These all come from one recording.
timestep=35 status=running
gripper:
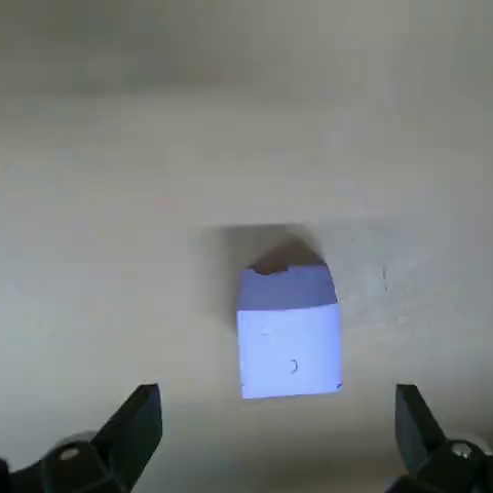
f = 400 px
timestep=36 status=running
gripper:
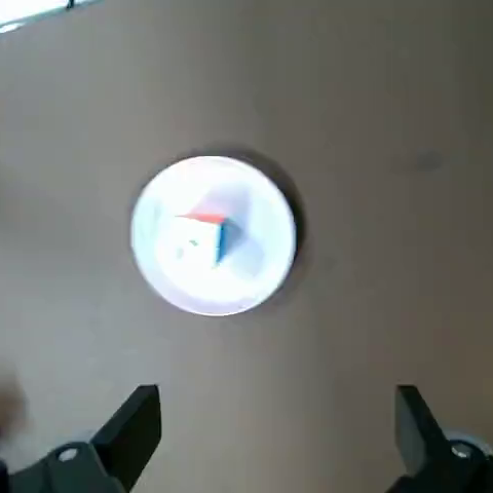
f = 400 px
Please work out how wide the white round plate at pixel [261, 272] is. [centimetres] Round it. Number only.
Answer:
20
